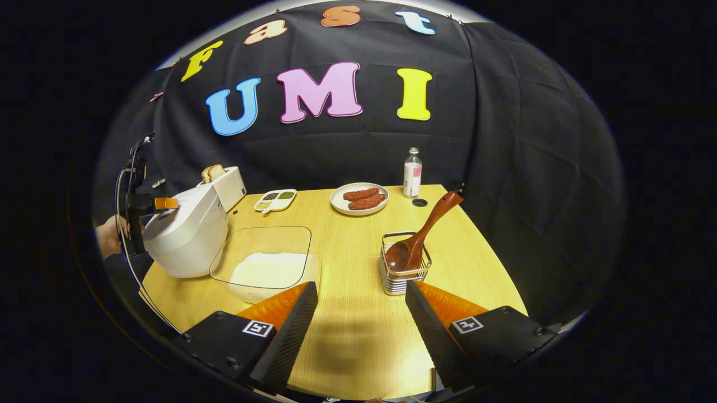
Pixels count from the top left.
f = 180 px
Tell me the depth offset from the table at pixel (358,245) to the spot at pixel (229,149). Reply in plain English. 22.3 cm more distance.
Measure how much further back the spot at pixel (269,176) is relative to the spot at pixel (423,322). Reply in plain English. I'd say 71.0 cm.
Please tell me the depth of the spot at pixel (369,160) as seen from the camera. Reply in plain English. The depth is 82.6 cm.
Which is closer to where the photo was taken from, the spot at pixel (315,142) or the spot at pixel (250,296)? Reply in plain English. Going with the spot at pixel (250,296).
